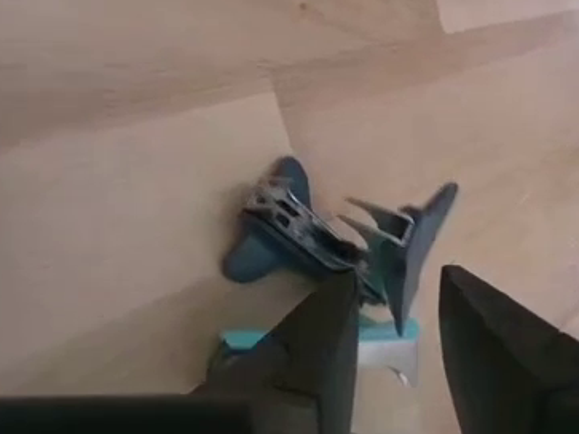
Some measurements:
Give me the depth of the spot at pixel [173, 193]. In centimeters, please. Maybe 12.8 centimeters.
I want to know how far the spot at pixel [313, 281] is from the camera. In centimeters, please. 14.9 centimeters from the camera.
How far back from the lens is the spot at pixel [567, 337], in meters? That's 0.069 meters.
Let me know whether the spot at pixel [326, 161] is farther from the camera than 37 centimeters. no
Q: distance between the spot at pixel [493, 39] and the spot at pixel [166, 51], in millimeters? Approximately 137 millimeters.
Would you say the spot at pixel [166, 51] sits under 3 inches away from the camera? no
